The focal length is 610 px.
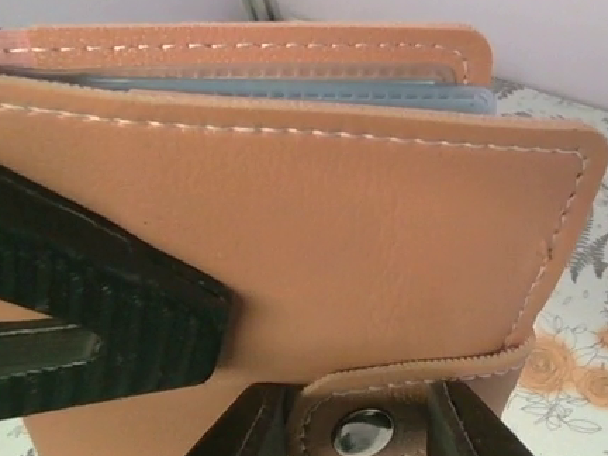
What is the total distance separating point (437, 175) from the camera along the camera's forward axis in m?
0.07

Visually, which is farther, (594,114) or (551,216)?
(594,114)

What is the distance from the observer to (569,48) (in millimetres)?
529

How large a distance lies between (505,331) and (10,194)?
0.07m

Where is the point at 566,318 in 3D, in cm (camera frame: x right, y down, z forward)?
(19.2, 6.6, 43.0)

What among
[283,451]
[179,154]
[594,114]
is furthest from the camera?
[594,114]

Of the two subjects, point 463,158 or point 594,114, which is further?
point 594,114

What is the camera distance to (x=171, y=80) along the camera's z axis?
0.247 ft

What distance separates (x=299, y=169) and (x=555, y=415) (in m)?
0.38

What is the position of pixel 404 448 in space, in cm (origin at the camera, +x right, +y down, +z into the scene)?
(1.6, 3.5, 9.7)

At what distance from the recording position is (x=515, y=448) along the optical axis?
0.228 ft

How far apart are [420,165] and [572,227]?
0.02 meters

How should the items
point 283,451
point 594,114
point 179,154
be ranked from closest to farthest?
1. point 179,154
2. point 283,451
3. point 594,114

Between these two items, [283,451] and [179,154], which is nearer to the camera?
[179,154]

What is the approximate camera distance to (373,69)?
0.08 m

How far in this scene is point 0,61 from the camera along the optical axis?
0.07 meters

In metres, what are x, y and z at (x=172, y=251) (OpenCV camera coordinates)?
(-0.016, 0.003, 0.078)

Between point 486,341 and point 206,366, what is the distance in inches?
1.57

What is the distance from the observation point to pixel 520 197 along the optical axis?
0.07 m

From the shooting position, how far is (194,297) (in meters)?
0.08

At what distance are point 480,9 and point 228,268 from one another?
0.56m

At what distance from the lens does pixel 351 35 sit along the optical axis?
0.08 meters

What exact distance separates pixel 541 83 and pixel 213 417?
0.57m
